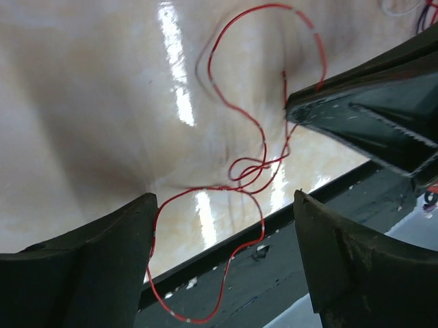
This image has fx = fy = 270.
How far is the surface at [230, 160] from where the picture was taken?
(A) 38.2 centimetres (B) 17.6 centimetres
B
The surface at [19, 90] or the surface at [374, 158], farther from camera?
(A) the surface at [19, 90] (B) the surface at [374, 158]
B
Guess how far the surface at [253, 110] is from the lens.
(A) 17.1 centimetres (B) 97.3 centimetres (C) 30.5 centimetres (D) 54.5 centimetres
A
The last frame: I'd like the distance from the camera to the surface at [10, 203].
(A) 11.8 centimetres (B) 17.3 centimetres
A
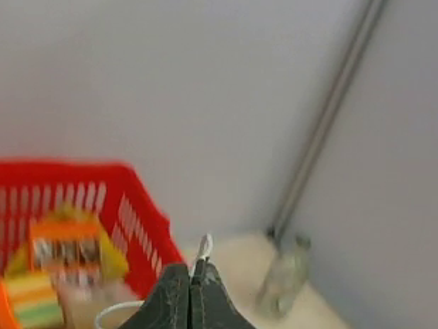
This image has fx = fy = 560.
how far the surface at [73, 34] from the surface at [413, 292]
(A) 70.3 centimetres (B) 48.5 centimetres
A
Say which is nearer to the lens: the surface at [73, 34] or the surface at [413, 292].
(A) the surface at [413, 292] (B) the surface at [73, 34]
B
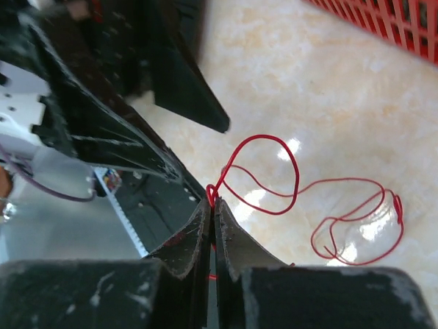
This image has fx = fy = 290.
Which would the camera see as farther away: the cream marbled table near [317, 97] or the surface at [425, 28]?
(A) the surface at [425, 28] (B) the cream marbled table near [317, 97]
B
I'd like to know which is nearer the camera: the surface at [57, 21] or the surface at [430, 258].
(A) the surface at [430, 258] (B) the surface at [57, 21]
B
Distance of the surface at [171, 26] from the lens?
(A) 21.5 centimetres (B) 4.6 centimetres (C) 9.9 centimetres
A
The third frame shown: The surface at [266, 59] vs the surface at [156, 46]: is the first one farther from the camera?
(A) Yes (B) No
A
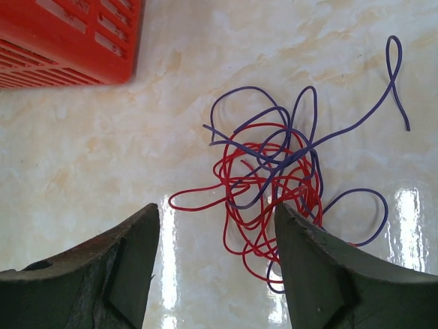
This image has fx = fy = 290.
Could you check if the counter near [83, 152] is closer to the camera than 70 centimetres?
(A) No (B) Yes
B
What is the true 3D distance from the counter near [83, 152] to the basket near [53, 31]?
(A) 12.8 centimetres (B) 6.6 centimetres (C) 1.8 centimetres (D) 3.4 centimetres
A
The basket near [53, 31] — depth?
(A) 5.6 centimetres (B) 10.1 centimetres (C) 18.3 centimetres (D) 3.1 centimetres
C
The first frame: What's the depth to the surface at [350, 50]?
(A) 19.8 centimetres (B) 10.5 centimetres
A
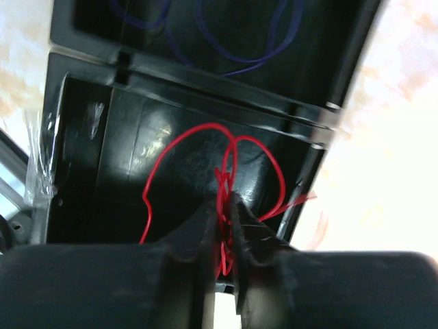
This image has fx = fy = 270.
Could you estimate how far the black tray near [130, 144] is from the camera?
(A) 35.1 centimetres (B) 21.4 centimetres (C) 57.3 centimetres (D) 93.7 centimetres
B
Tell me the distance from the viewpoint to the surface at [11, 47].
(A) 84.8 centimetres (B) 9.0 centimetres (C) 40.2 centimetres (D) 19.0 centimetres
D
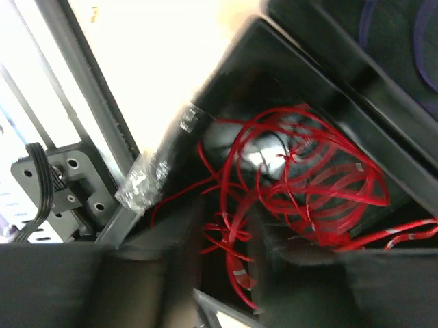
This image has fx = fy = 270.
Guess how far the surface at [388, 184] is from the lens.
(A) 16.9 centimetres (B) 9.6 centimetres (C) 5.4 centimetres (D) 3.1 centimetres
A
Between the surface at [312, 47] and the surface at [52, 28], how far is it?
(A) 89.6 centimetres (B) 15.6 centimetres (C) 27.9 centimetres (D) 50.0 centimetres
B
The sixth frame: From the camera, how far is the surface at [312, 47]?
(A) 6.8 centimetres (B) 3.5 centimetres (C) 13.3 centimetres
A
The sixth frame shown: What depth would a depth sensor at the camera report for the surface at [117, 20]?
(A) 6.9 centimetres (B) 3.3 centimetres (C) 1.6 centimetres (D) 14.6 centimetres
D
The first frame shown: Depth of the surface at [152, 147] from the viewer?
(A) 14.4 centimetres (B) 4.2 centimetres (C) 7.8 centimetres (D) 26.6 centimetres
A
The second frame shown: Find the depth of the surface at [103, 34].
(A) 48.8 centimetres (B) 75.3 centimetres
B
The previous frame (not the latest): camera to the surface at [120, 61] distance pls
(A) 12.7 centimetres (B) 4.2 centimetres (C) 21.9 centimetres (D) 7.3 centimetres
A
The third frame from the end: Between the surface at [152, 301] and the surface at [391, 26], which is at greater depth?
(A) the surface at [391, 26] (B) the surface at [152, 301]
B
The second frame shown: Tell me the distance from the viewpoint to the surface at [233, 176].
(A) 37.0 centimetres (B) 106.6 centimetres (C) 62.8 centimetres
B
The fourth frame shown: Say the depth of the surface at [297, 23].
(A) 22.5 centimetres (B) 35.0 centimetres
A
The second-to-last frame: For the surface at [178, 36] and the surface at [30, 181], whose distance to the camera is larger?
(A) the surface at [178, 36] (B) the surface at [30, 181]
A
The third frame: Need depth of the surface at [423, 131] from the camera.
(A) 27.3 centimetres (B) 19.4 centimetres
A
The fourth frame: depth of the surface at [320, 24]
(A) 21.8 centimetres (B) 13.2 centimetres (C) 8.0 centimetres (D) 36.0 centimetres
A
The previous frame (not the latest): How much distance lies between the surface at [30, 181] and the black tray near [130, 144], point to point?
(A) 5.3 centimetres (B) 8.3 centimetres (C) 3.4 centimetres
B
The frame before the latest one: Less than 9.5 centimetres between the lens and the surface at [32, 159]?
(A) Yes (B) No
B
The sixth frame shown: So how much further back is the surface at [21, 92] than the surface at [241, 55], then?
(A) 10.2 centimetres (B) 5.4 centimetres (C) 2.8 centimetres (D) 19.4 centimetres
A
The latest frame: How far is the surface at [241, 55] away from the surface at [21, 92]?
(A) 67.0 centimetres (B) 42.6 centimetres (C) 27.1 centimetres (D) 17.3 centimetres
D
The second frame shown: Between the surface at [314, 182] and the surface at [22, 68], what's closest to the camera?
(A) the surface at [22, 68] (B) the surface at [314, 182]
A
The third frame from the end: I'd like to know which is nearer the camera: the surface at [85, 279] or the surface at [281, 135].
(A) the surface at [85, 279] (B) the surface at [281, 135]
A
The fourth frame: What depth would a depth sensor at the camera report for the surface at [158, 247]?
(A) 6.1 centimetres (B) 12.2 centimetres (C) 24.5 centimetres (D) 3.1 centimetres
C
